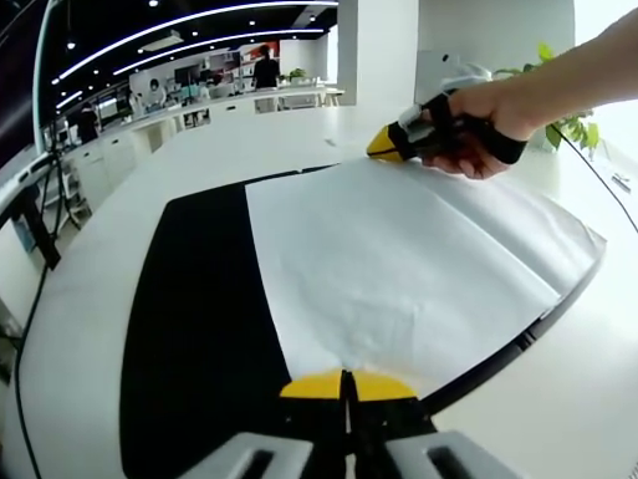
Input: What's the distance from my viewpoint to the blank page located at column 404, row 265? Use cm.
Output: 17.6 centimetres.
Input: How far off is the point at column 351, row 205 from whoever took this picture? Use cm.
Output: 25.1 centimetres.
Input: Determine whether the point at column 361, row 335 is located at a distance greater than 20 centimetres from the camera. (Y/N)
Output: N.
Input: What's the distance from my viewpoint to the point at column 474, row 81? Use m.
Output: 0.233 metres.
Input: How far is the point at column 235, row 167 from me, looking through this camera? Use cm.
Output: 38.9 centimetres.
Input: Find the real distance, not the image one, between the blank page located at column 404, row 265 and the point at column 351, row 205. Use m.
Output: 0.095 metres.
